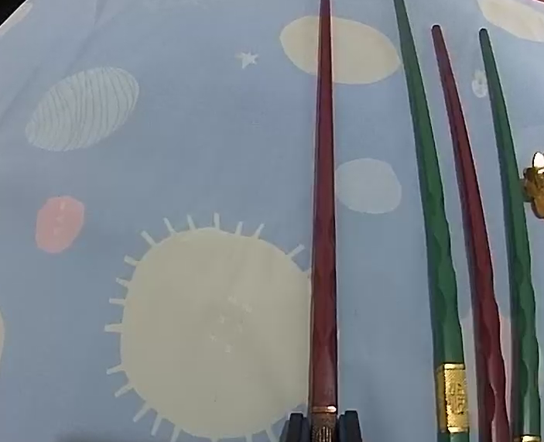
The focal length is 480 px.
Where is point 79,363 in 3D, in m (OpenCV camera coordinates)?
(-0.056, 0.038, 0.124)

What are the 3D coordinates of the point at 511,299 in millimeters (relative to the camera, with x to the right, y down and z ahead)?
(77, 23, 139)

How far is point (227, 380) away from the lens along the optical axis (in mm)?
123

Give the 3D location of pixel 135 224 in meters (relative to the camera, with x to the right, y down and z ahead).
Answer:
(-0.044, 0.000, 0.150)

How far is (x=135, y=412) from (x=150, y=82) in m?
0.130

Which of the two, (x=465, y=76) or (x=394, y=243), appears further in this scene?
(x=465, y=76)

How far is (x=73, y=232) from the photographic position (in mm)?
148

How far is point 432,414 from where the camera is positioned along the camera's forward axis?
0.389 feet

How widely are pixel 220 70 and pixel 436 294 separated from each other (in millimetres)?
123

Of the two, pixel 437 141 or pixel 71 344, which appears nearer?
pixel 71 344

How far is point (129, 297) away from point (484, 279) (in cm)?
11.1

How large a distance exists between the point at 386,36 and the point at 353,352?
15.4 cm

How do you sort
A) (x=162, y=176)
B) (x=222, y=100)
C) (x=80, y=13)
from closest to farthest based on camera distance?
(x=162, y=176), (x=222, y=100), (x=80, y=13)

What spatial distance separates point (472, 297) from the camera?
5.45 inches

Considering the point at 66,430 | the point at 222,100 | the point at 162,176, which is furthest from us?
the point at 222,100

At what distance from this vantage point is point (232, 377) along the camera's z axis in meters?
0.124

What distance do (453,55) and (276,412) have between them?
179 millimetres

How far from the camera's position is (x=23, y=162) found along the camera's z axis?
0.542 ft

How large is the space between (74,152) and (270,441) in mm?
123

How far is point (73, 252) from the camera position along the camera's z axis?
144mm

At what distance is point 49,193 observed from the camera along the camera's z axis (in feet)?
0.514

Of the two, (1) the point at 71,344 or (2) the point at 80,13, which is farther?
(2) the point at 80,13

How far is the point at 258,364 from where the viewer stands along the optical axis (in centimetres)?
12.6
